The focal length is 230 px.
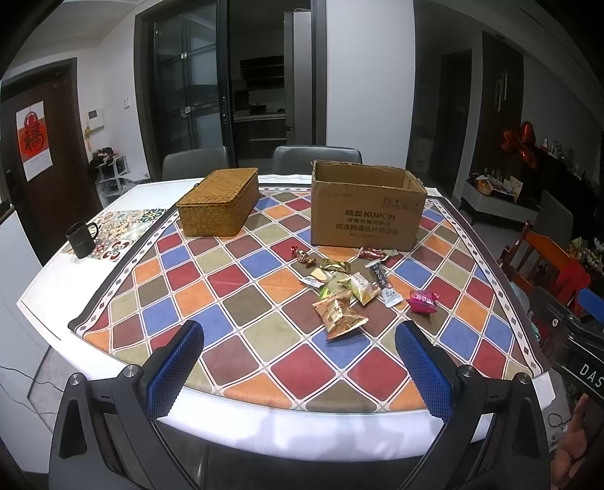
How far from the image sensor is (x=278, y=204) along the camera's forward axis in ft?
2.21

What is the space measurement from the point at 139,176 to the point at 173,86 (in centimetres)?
86.2

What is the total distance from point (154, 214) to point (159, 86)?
1586 mm

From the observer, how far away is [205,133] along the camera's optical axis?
158.4 centimetres

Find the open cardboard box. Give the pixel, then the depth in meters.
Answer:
(366, 205), 0.425 meters

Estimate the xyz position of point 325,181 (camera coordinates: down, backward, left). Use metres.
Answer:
(-0.184, -0.546, -0.064)

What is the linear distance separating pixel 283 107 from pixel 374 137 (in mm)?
2417

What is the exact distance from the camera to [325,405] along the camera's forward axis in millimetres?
246

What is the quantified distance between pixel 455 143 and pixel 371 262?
3024mm

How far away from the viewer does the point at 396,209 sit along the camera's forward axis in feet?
1.38

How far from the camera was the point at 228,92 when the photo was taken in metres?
1.34

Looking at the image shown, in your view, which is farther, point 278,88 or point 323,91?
point 278,88

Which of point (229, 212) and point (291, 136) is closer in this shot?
point (229, 212)

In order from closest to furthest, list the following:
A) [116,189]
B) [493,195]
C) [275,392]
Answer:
1. [275,392]
2. [116,189]
3. [493,195]

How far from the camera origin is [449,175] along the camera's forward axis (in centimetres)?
252.4

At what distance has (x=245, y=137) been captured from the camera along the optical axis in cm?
322.3

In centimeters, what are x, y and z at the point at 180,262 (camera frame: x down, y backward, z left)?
(1.5, -46.7, 26.4)

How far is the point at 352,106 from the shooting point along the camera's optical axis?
1.26 metres
